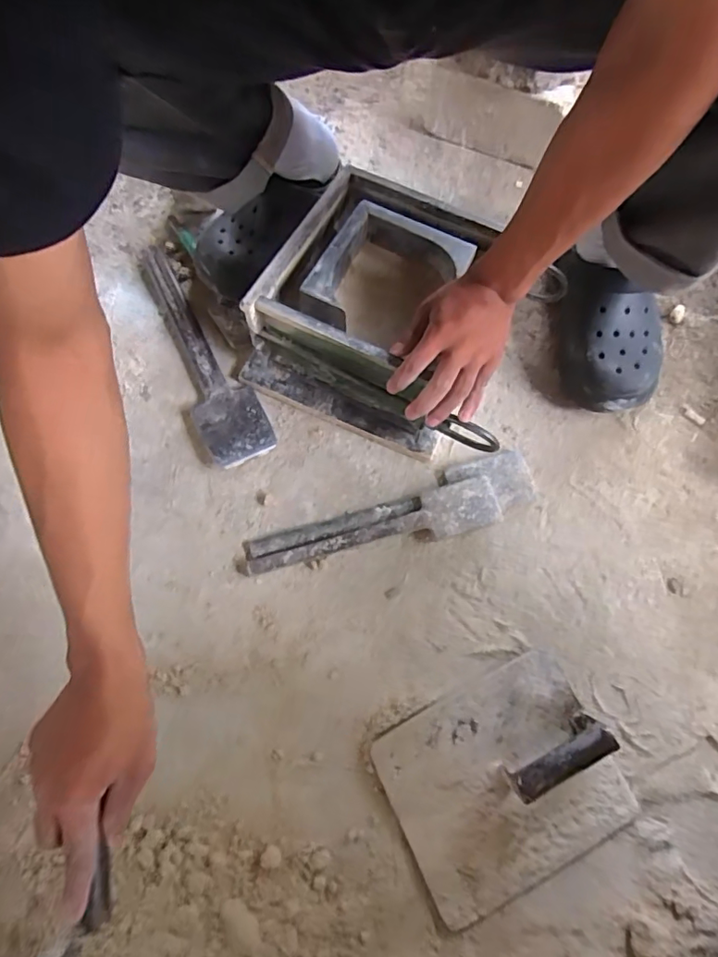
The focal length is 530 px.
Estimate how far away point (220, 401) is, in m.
0.656
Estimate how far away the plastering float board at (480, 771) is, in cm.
48.9
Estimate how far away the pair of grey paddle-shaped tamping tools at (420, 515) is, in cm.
59.4
